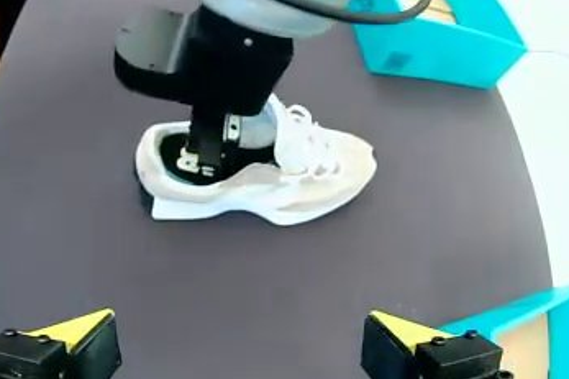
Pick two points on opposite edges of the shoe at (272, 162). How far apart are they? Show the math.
Real span ≈ 26.4 cm
Edge pixels: (145, 195), (362, 140)
Span in the image = √((362 − 145)² + (195 − 140)²) = 224 px
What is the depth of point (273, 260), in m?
0.412
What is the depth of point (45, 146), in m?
0.436
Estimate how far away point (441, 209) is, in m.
0.453
